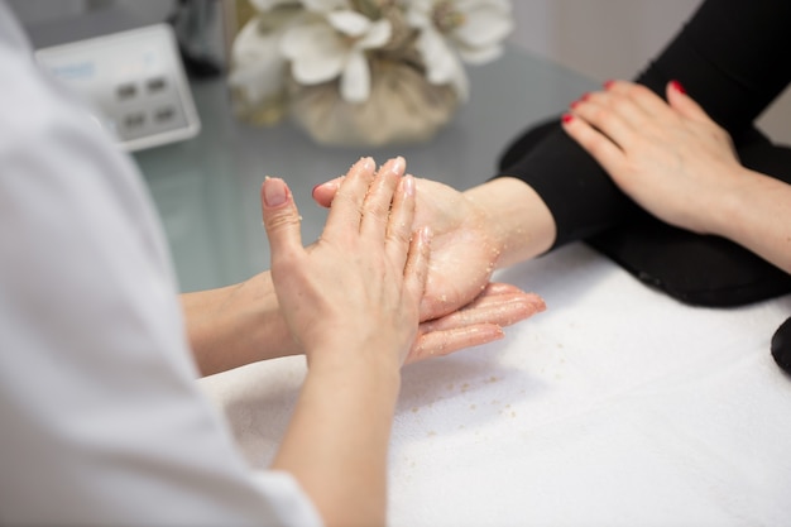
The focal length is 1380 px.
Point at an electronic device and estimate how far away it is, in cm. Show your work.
Position in the image: (130, 84)
Edges: (42, 48), (200, 127)
Apparent span = √((200 - 42)² + (127 - 48)²) = 177 px
True span ≈ 18.0 cm
Distance from the camera = focal length × true span / apparent span = 1380 × 18.0 / 177 = 140.3 cm
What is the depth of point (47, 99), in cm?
68.2
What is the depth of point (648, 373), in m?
1.03
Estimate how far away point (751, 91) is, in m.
1.21
